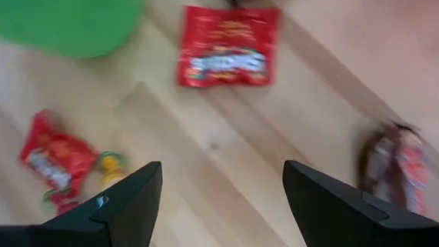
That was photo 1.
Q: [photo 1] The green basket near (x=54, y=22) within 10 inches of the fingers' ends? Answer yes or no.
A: Yes
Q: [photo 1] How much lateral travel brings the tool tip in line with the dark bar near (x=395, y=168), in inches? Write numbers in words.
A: Five inches right
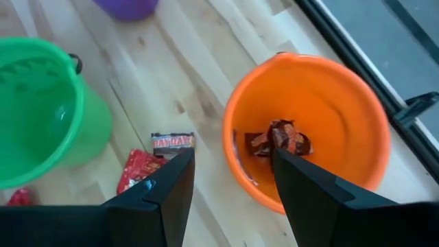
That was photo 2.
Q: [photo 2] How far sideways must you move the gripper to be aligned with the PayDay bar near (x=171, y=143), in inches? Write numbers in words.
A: Three inches left
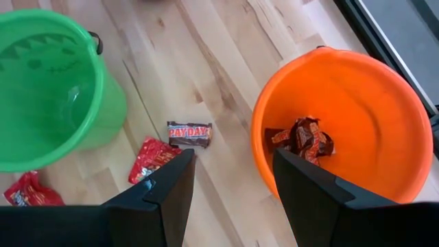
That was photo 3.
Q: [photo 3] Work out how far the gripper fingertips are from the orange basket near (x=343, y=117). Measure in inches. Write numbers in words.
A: Nine inches
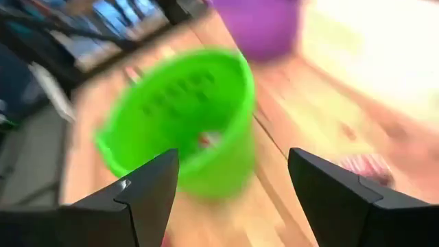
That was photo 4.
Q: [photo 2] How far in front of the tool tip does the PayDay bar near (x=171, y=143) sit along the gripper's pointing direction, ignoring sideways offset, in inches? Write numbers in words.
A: Eight inches
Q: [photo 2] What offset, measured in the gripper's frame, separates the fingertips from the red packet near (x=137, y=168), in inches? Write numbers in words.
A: Five inches left; five inches down; eight inches forward
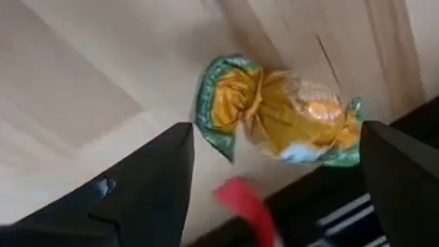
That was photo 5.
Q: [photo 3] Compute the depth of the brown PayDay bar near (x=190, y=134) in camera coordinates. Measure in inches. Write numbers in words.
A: Thirteen inches
